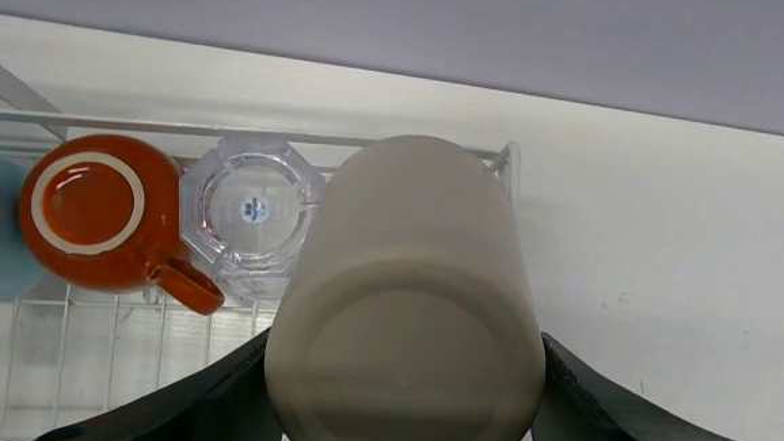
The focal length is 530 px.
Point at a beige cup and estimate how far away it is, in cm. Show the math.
Pixel: (404, 368)
Endpoints: (267, 347), (528, 289)
Size in pixels = √((528 - 267)² + (347 - 289)²) = 267 px
Actual size ≈ 5.6 cm
Depth = focal length × actual size / size in pixels = 530 × 5.6 / 267 = 11.1 cm
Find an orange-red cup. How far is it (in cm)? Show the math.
Pixel: (98, 209)
Endpoints: (112, 290), (145, 143)
Size in pixels = √((145 - 112)² + (290 - 143)²) = 151 px
Actual size ≈ 7.6 cm
Depth = focal length × actual size / size in pixels = 530 × 7.6 / 151 = 26.7 cm
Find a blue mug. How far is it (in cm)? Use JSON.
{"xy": [22, 270], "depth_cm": 27.9}
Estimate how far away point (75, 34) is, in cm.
35.6
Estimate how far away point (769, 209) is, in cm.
41.8
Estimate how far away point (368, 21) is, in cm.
32.8
